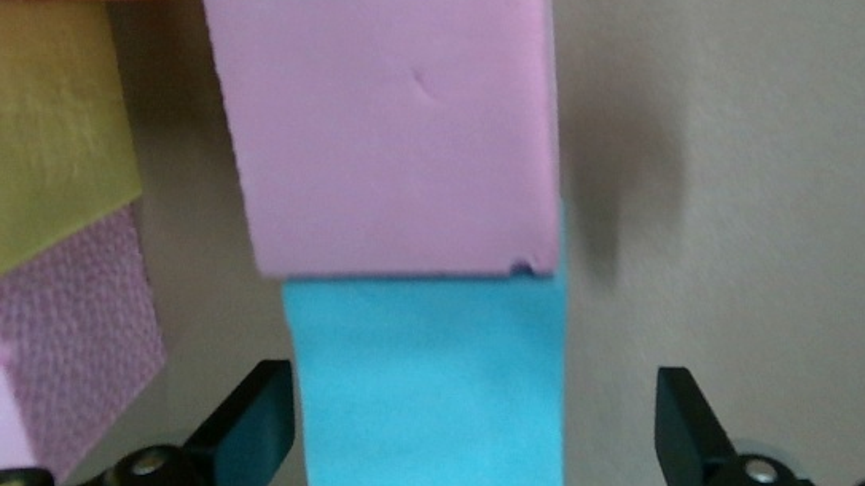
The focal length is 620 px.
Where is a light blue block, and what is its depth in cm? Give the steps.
Position in the image: (430, 397)
Endpoints: (301, 410), (563, 374)
Size in pixels = sqrt((563 - 301)**2 + (410 - 374)**2) = 264 px
True size ~ 6.0 cm
Distance = focal length * true size / size in pixels = 620 * 6.0 / 264 = 14.1 cm
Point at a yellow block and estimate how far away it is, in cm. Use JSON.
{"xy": [58, 126], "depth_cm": 15.4}
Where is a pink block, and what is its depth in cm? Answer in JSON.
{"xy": [391, 134], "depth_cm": 11.8}
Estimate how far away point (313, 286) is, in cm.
12.9
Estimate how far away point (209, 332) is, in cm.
20.0
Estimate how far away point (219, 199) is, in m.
0.188
